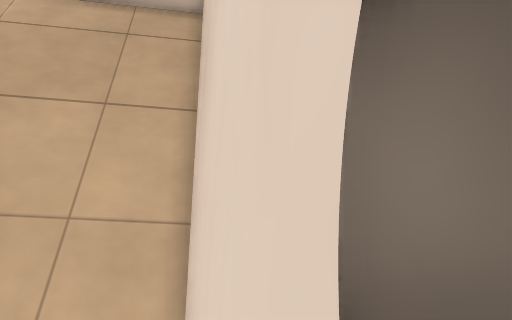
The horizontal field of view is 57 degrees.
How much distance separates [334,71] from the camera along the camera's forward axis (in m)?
0.022

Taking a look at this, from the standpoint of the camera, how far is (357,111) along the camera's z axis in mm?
135

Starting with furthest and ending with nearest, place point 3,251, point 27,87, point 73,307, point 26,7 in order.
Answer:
point 26,7 → point 27,87 → point 3,251 → point 73,307

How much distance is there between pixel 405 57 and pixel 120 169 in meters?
0.736

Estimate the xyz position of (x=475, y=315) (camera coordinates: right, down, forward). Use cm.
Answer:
(3.5, 2.5, 7.5)

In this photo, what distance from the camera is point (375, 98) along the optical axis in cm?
12.2

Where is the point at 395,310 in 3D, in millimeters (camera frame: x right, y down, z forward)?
(30, 33, 103)

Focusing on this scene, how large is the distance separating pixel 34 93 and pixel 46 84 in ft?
0.122

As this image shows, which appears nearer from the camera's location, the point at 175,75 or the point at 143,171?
the point at 143,171

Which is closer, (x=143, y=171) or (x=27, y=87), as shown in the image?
(x=143, y=171)

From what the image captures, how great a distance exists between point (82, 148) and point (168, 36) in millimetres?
462

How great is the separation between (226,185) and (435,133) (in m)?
0.042

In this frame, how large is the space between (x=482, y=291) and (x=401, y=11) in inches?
2.60

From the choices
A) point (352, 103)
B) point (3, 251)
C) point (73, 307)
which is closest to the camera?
point (352, 103)

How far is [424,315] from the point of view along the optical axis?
0.296ft

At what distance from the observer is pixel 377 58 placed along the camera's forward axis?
12.2cm

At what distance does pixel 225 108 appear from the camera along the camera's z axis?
95mm

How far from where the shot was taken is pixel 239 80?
0.069 metres

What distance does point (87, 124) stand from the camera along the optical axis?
2.852 feet

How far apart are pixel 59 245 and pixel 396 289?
2.112ft

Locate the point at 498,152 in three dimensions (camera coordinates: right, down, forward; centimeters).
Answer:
(3.7, -0.1, 7.2)

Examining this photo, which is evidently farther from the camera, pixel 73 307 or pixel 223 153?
pixel 73 307

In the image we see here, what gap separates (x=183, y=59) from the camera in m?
1.096
